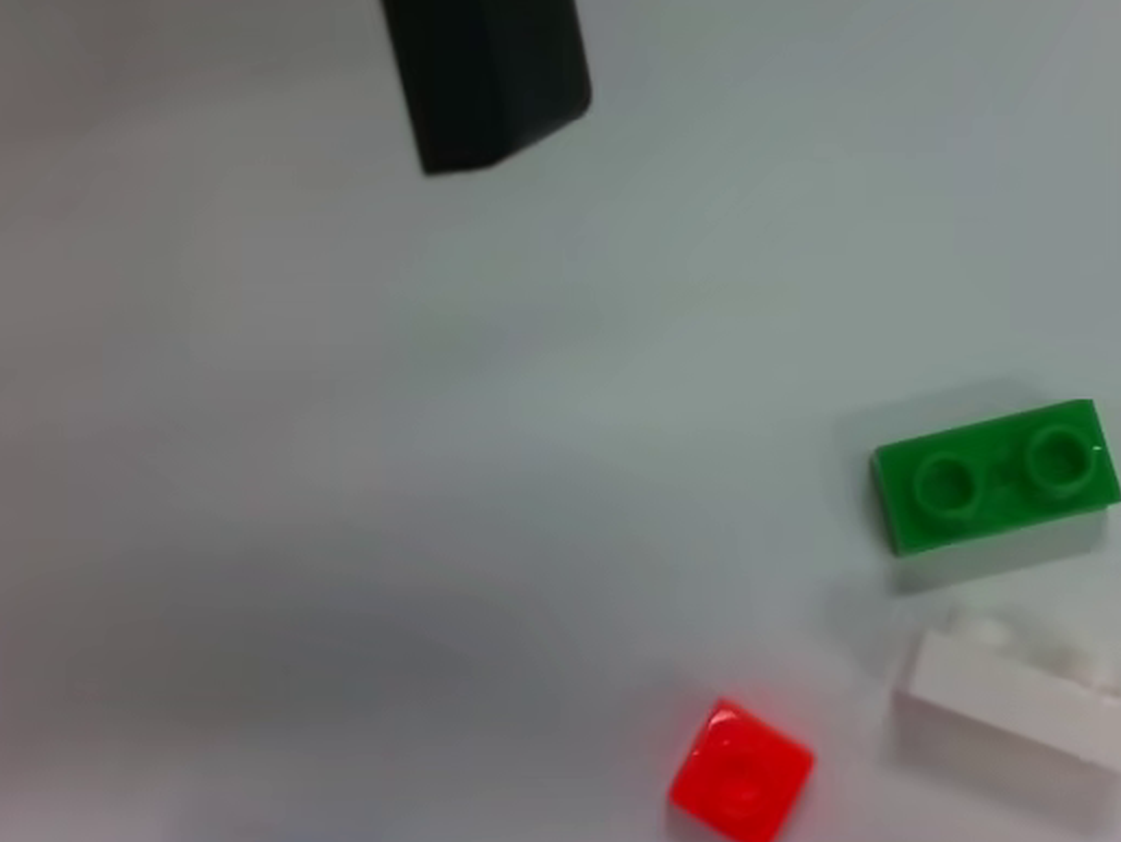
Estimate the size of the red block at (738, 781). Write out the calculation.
Physical span ≈ 1.6 cm
Edges: (712, 827), (771, 727)
Span in the image = √((771 - 712)² + (827 - 727)²) = 116 px
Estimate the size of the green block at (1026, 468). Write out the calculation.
Physical span ≈ 3.2 cm
Edges: (884, 503), (1107, 449)
Span in the image = √((1107 - 884)² + (503 - 449)²) = 229 px
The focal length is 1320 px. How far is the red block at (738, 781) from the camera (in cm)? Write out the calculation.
Distance from the camera = focal length × physical span / span in the image = 1320 × 1.6 / 116 = 18.2 cm
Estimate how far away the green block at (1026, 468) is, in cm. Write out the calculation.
Distance from the camera = focal length × physical span / span in the image = 1320 × 3.2 / 229 = 18.4 cm
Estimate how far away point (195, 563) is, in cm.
20.2
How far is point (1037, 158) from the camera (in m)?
0.204
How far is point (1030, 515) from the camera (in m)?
0.186
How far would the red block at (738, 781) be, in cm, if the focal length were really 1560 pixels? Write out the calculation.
Distance from the camera = focal length × physical span / span in the image = 1560 × 1.6 / 116 = 21.5 cm
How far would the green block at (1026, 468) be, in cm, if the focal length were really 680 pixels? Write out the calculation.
Distance from the camera = focal length × physical span / span in the image = 680 × 3.2 / 229 = 9.5 cm
